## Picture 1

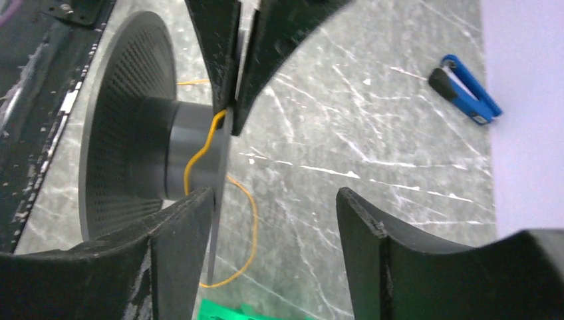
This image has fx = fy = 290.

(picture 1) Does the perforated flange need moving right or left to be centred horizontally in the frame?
Right.
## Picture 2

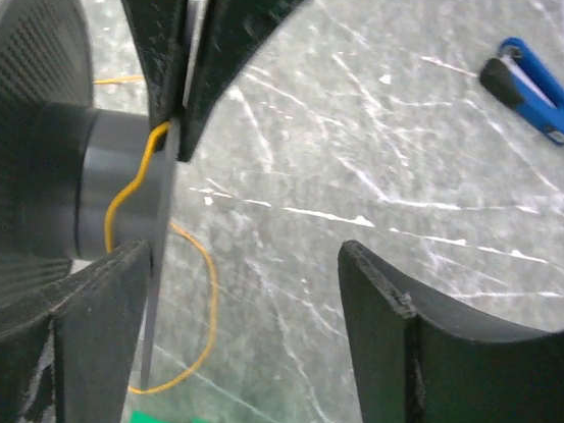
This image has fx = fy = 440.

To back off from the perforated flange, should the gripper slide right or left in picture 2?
Right.
